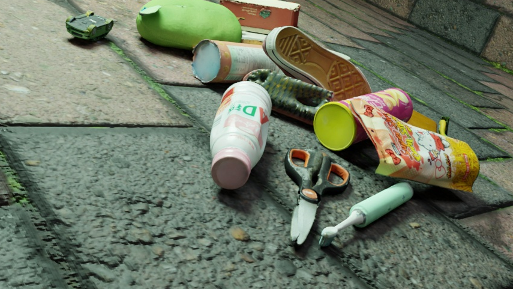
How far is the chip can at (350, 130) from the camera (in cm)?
88.2
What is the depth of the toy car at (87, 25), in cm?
84.4
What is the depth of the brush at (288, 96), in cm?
87.6
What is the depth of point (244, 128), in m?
0.62
